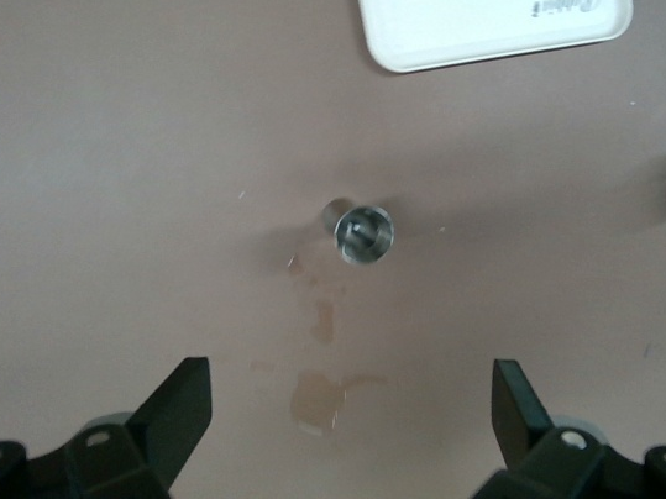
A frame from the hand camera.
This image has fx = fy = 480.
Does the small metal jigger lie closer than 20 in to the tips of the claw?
yes
